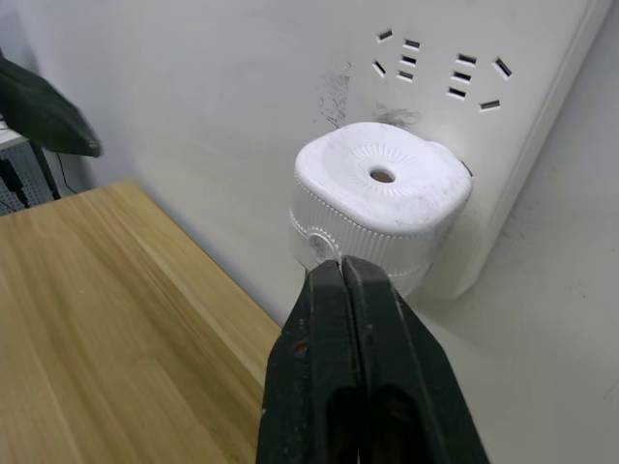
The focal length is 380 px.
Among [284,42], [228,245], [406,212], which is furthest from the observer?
[228,245]

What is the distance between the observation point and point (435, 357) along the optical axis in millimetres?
65

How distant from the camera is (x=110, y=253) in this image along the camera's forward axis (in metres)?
0.440

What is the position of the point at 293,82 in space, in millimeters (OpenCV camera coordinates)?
(-12, -96, 243)

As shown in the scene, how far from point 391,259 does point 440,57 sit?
8.3 cm

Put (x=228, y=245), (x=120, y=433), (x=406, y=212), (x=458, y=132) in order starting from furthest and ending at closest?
(x=228, y=245) → (x=120, y=433) → (x=458, y=132) → (x=406, y=212)

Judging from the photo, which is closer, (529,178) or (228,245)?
(529,178)

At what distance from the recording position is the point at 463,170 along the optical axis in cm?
14.2

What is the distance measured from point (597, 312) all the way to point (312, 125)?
0.596 ft

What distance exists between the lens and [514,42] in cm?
12.3

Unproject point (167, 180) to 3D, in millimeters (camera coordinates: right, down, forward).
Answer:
(-186, -65, 482)

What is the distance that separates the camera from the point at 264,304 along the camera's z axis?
0.410m

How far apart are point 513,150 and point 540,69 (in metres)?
0.028

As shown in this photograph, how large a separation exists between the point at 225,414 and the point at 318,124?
9.40 inches

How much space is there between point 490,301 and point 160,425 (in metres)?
0.260

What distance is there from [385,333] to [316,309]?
0.013 m

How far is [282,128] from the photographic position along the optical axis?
26.8 centimetres

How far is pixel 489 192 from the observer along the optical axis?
0.488ft

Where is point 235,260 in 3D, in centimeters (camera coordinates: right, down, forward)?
(-8.6, 3.3, 42.2)

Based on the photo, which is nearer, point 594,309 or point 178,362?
point 594,309

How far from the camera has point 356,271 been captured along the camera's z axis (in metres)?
0.082

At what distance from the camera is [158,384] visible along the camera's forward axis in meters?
0.317
